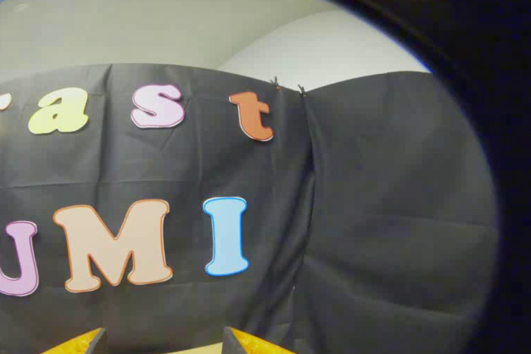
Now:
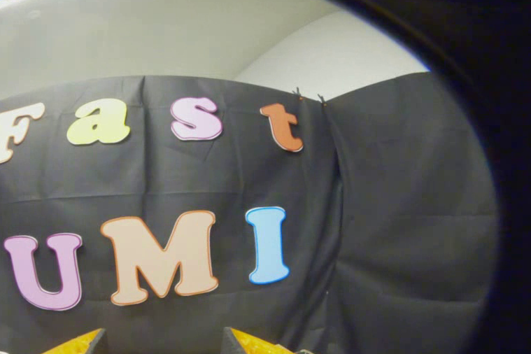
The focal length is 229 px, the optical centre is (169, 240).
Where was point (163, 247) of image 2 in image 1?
[114, 235]
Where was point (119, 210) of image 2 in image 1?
[73, 198]
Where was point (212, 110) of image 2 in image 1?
[176, 97]
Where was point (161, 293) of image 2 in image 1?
[114, 281]
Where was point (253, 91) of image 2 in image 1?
[225, 79]
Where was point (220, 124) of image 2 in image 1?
[182, 112]
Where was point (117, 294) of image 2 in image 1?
[70, 281]
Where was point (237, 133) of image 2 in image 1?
[200, 121]
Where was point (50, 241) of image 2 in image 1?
[8, 229]
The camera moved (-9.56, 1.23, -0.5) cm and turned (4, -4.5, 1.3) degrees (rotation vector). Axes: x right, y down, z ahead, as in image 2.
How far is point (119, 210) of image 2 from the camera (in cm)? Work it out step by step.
In image 1: (73, 198)
Lens distortion: too large to triangulate
Depth ≈ 69.4 cm
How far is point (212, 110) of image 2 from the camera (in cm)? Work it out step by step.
In image 1: (176, 97)
Lens distortion: too large to triangulate
Depth ≈ 74.9 cm
